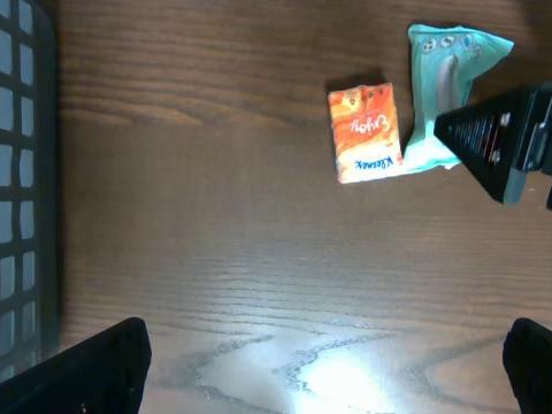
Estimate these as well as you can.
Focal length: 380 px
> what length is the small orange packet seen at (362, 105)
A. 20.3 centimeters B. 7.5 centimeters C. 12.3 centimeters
B. 7.5 centimeters
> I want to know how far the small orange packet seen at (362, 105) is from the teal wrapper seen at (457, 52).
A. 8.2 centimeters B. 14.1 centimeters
A. 8.2 centimeters
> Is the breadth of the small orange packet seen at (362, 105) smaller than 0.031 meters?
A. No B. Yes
A. No
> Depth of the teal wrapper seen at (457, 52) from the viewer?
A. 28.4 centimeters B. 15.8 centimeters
A. 28.4 centimeters
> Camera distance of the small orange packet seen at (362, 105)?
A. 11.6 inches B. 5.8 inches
A. 11.6 inches
